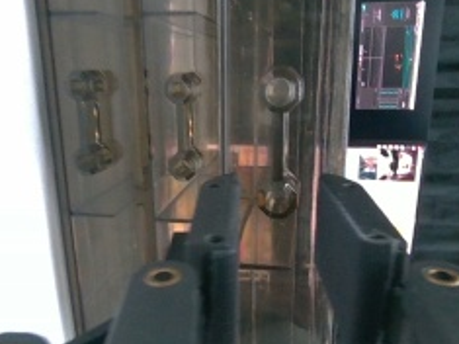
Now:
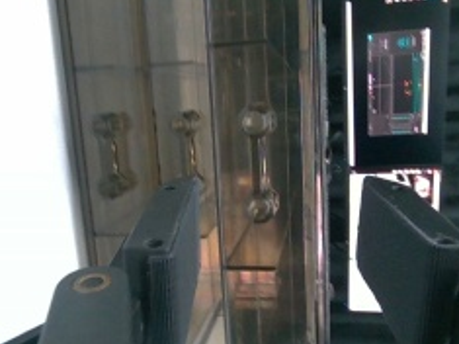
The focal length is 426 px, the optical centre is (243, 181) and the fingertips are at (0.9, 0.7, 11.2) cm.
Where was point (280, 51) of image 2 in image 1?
[308, 5]
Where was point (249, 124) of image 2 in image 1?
[271, 93]
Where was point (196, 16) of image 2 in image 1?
out of view
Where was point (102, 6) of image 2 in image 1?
out of view
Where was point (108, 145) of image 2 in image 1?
[89, 109]
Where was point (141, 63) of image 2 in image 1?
[131, 11]
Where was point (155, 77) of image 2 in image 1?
[147, 29]
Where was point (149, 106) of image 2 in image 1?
[140, 64]
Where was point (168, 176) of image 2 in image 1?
[160, 150]
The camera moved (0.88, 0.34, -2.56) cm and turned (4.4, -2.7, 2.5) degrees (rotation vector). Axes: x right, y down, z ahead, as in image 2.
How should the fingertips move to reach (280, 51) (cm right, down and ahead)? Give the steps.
In image 1: (308, 5)
Lens distortion: small
Corrected for the turn = (308, 5) rotated by (-4.4, 2.7, -2.5) degrees = (320, 38)
Disparity in x = 320 - 280 = 40 px
Pixels from centre = 320 - 243 = 77 px
Depth = (focal length × move right - pixels from centre × move ahead) / disparity = (426 × 0.88 - 77 × (-2.56)) / 40 = (374.88 - (-197.12)) / 40 = 572 / 40 = 14.3 cm
Right of the camera = (x - centre x) × depth / focal length = (280 - 243) × 14.3 / 426 = 1.2 cm
Down from the camera = (y - centre y) × depth / focal length = (51 - 181) × 14.3 / 426 = -4.4 cm
Offset = (right, down, depth) - fingertips = (1.2, -4.4, 14.3) - (0.9, 0.7, 11.2) = (0.3, -5.1, 3.1) cm
Between the fingers? no
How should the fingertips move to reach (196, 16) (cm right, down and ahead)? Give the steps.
In image 1: out of view, so can't triangulate
Depth by eye ≈ 15.9 cm
Right of the camera = (x - centre x) × depth / focal length = (196 - 243) × 15.9 / 426 = -1.8 cm
Down from the camera = (y - centre y) × depth / focal length = (16 - 181) × 15.9 / 426 = -6.2 cm
Offset = (right, down, depth) - fingertips = (-1.8, -6.2, 15.9) - (0.9, 0.7, 11.2) = (-2.7, -6.9, 4.7) cm
Between the fingers? no
